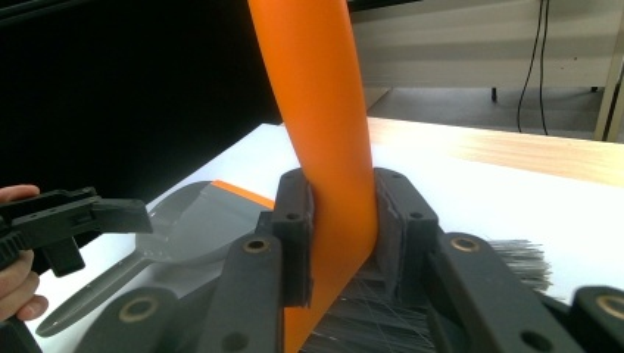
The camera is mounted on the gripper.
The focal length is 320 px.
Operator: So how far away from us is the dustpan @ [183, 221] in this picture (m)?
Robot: 0.429
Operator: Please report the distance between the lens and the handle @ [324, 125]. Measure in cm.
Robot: 7.9
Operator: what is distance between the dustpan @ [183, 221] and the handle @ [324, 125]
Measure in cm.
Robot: 39.9
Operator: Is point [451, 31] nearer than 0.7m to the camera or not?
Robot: nope
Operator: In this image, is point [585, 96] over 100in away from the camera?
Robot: nope
